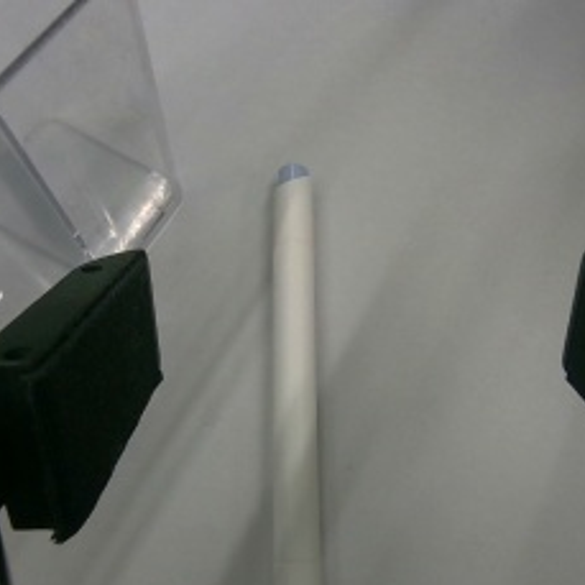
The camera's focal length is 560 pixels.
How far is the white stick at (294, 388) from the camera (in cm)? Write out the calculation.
Actual size: about 1.2 cm
Opposite edges: (272, 388), (315, 388)
Size in the image = 315 - 272 = 43 px
Distance from the camera = focal length * actual size / size in the image = 560 * 1.2 / 43 = 15.6 cm
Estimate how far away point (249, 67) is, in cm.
21.0
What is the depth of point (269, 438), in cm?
16.3
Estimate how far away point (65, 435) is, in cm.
7.2
